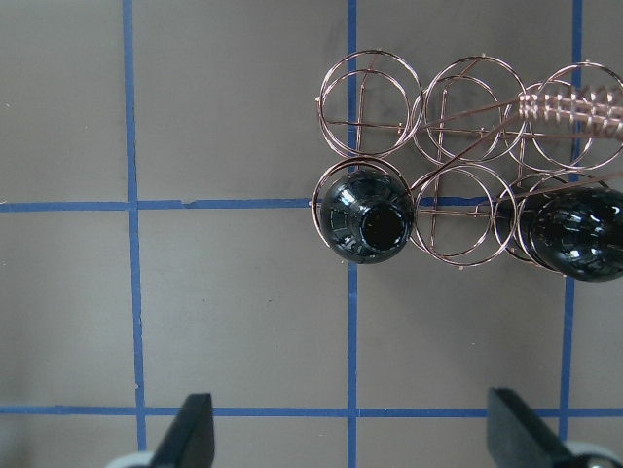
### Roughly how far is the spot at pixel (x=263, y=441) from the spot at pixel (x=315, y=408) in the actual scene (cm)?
7.3 cm

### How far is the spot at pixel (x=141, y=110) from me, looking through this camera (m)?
0.493 m

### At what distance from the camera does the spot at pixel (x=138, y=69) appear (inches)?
19.2 in

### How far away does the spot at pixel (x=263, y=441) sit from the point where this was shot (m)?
0.520 m

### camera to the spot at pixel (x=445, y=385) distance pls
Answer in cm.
50.8 cm

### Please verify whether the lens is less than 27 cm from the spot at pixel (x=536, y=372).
No

